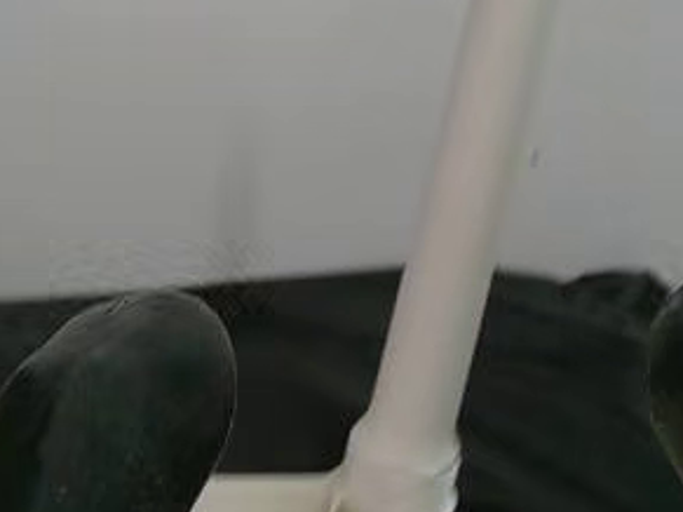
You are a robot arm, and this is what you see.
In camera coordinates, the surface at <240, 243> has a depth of 55.2 cm.
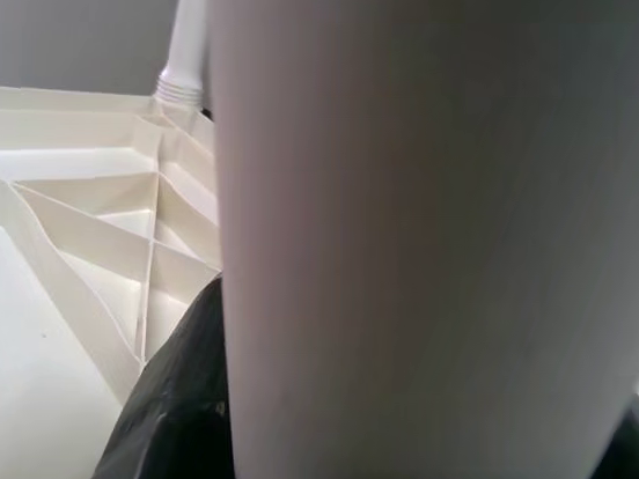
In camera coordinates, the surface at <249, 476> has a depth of 6.2 cm.
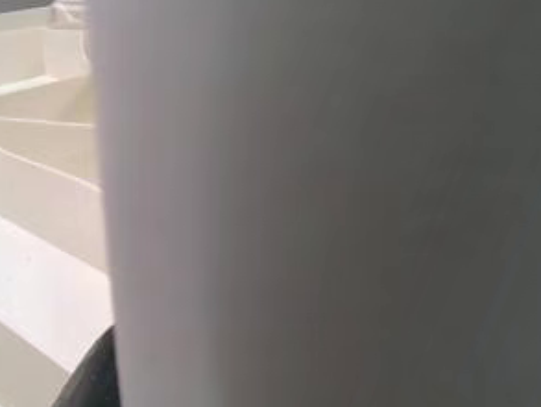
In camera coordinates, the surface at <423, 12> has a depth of 4.5 cm.
